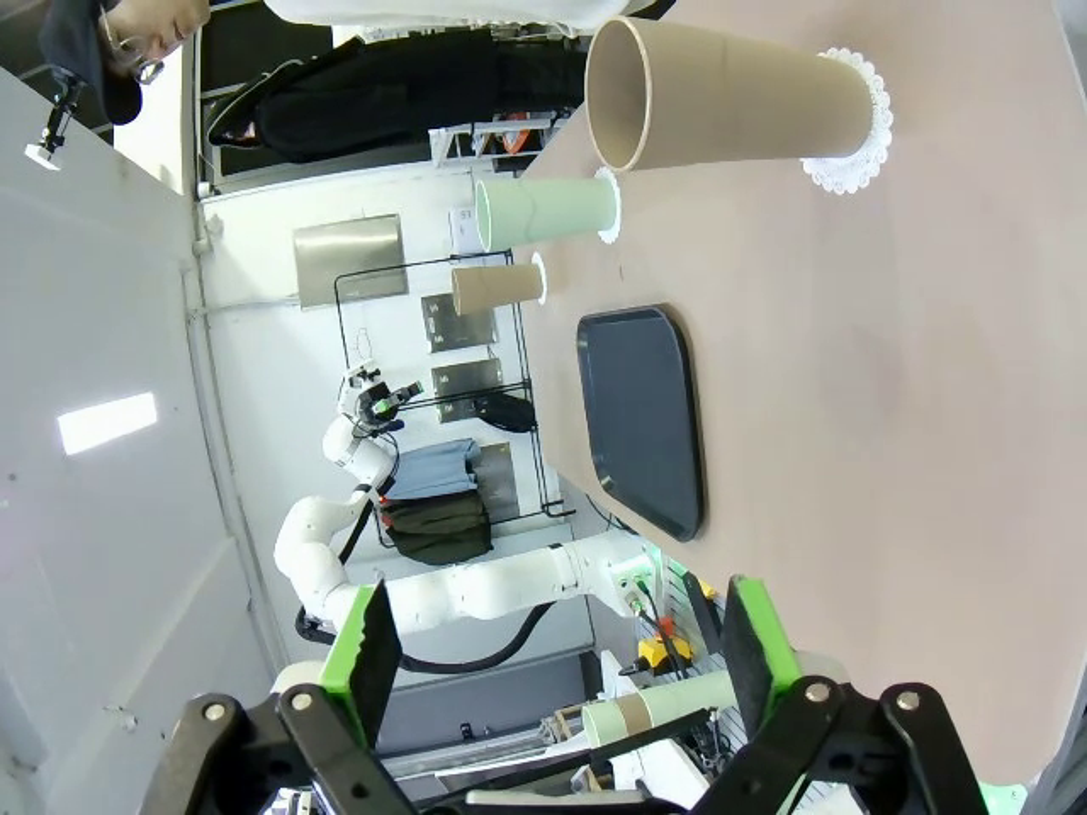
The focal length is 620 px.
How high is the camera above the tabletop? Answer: 29.3 centimetres
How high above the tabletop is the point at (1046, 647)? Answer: 0.0 centimetres
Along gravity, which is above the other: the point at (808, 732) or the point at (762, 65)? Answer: the point at (808, 732)
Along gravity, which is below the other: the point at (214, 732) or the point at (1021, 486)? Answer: the point at (1021, 486)
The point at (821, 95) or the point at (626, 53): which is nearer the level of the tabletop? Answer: the point at (821, 95)
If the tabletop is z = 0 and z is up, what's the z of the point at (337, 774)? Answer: 31.5 centimetres
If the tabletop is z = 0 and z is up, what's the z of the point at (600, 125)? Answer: 15.6 centimetres
